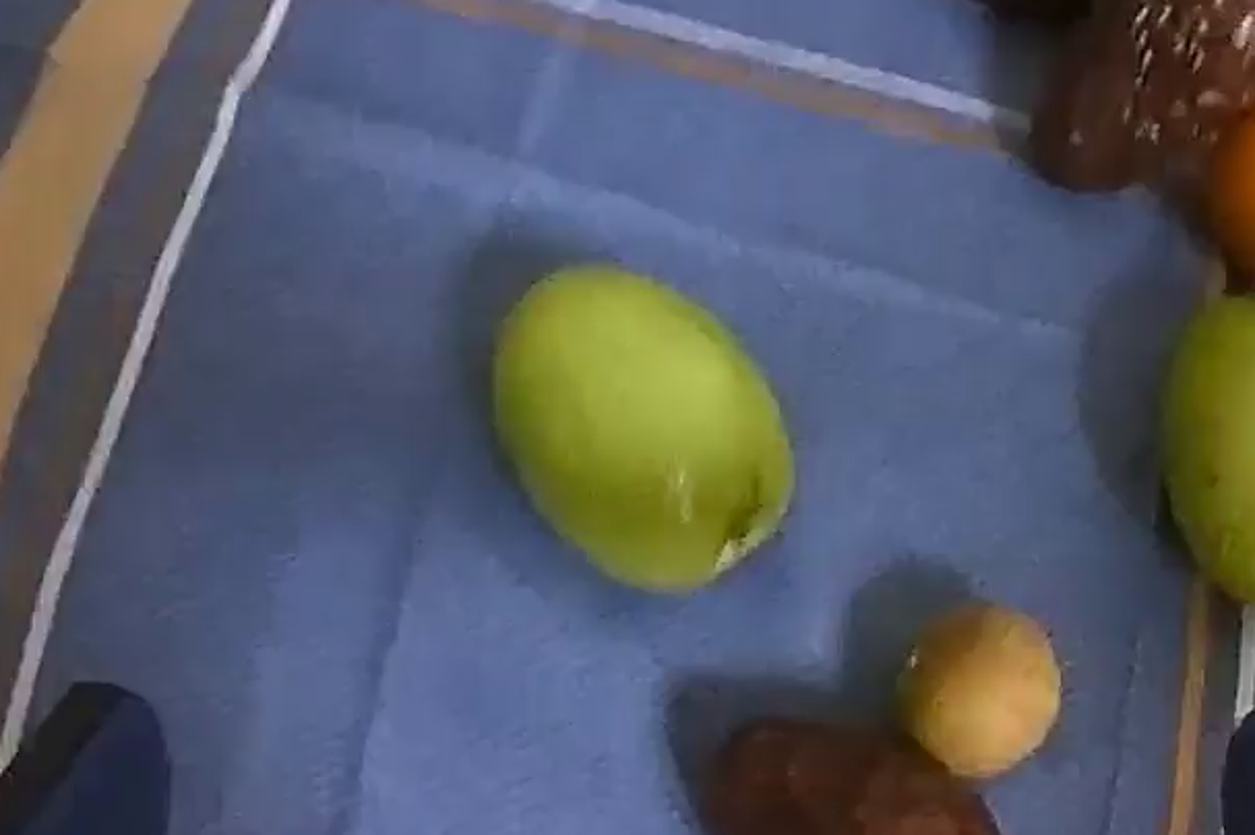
Which way would a fan aimed from the green fruit near 635,420 at the small yellow-green fruit near 978,691 push the air, right or left as seen by the camera? right
Which way should I push the small yellow-green fruit near 978,691 to get it farther from the green fruit near 635,420: left or right, from the camera's view? right
